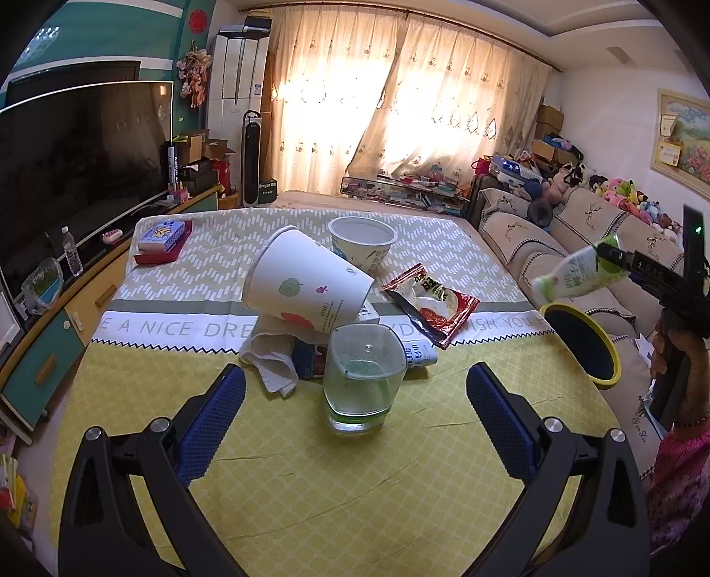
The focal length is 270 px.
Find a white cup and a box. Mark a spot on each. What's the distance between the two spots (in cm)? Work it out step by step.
White cup: at (297, 281), depth ≈ 19.1 cm
Box: at (548, 115), depth ≈ 187.8 cm
Offset in the image plane ≈ 285.5 cm
Depth offset = 187.8 - 19.1 = 168.7 cm
Distance = sqrt(offset in the image plane^2 + depth offset^2) = sqrt(285.5^2 + 168.7^2) = 331.6 cm
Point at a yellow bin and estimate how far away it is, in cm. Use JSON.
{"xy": [577, 341], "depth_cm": 46.3}
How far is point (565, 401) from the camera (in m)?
0.223
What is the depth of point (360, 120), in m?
2.394
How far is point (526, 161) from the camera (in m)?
2.185
